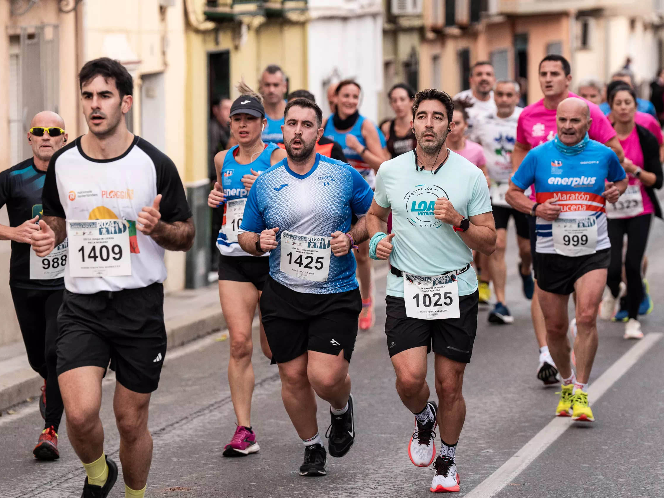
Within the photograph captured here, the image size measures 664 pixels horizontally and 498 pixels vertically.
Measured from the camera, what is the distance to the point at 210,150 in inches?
1230

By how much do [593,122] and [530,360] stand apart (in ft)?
11.6

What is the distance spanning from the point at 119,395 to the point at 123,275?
513 millimetres

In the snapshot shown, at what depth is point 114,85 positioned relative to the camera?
37.3 feet

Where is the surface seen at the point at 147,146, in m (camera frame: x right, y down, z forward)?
(-0.79, -0.44, 11.65)

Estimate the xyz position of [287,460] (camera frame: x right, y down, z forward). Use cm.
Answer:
(-24, 114, 1462)

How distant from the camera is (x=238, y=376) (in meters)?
15.0

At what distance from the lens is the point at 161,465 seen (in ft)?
47.7

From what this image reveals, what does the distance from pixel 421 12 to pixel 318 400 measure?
116 feet

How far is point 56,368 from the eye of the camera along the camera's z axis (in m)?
13.3

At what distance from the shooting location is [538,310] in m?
18.2

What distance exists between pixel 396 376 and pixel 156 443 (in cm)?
189

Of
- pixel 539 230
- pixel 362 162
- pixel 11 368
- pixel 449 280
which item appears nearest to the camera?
pixel 449 280

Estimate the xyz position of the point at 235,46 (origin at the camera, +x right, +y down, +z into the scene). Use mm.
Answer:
(-1159, -2430, 32514)

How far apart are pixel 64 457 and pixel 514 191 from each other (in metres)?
3.23

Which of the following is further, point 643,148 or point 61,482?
point 643,148

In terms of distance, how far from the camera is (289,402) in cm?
1362

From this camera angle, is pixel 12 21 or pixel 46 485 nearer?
pixel 46 485

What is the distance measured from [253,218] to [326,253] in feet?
1.54

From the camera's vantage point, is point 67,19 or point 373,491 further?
point 67,19

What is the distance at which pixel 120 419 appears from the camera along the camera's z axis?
11585 mm

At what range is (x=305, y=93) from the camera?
1854 centimetres

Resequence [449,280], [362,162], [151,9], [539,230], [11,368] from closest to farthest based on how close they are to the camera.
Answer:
[449,280] < [539,230] < [11,368] < [362,162] < [151,9]
